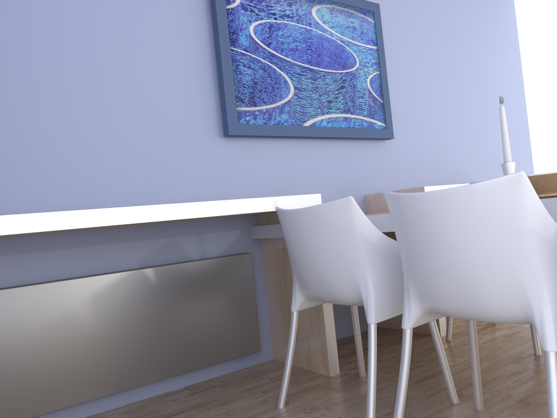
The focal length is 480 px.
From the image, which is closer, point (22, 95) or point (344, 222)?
point (344, 222)

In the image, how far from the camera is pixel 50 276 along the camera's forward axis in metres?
1.98

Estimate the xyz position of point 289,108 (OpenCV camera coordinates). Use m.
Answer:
(0.06, -0.56, 2.69)

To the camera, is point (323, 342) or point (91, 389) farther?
point (323, 342)

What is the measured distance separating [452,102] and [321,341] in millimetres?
2353

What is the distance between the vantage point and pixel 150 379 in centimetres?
211

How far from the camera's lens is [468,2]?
156 inches

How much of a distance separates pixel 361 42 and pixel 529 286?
2.28m

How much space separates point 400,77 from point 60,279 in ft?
8.32

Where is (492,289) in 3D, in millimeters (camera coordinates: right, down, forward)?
(540, 202, 1217)

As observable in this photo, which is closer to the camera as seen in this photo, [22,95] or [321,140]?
[22,95]

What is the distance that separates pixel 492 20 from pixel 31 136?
12.5 feet

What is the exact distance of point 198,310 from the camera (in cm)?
227

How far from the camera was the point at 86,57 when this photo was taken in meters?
2.14

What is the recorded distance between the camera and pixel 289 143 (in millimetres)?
2761

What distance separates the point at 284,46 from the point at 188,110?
27.7 inches

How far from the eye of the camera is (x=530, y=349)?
7.54ft

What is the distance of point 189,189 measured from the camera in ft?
7.80

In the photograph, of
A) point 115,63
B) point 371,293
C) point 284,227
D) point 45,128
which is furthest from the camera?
point 115,63

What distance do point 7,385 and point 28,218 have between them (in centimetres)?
71

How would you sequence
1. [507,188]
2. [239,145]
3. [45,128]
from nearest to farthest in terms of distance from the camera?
[507,188] → [45,128] → [239,145]

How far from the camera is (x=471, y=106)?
12.6 feet

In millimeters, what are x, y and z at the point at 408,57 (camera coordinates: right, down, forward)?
(931, -1083, 3448)
